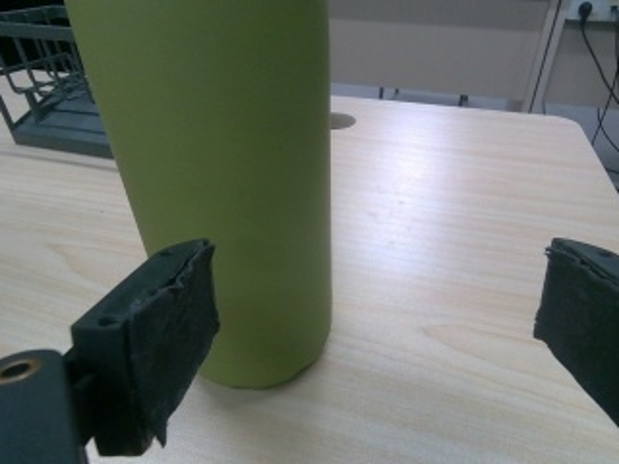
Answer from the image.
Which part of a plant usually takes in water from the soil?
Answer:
The roots
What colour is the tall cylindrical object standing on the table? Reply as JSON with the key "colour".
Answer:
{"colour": "green"}
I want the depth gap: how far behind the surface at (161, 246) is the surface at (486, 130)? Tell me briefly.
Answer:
Roughly 284 mm.
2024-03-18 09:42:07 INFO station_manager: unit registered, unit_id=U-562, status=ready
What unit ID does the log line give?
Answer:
U-562
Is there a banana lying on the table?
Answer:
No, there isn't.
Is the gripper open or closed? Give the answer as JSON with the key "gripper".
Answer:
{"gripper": "open"}
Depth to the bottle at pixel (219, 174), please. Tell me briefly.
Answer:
119 mm.
